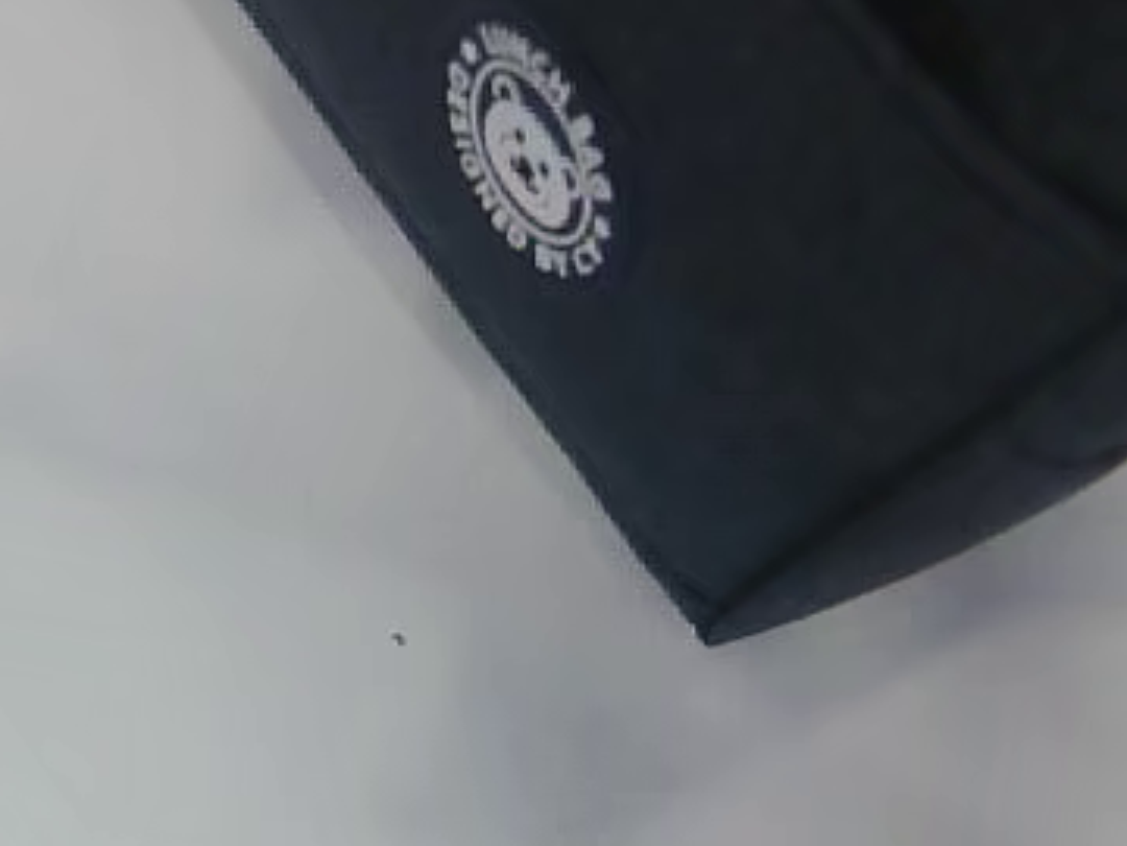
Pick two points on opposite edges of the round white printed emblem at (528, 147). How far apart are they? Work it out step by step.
Real size: about 3.2 cm
Edge pixels: (466, 38), (597, 267)
Apparent size = sqrt((597 - 466)^2 + (267 - 38)^2) = 264 px
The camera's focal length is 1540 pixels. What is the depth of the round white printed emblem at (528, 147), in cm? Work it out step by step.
Distance = focal length * real size / apparent size = 1540 * 3.2 / 264 = 18.7 cm
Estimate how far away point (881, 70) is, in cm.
14.2
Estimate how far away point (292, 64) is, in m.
0.251
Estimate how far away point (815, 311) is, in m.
0.169
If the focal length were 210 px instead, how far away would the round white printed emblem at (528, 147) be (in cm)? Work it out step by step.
Distance = focal length * real size / apparent size = 210 * 3.2 / 264 = 2.5 cm
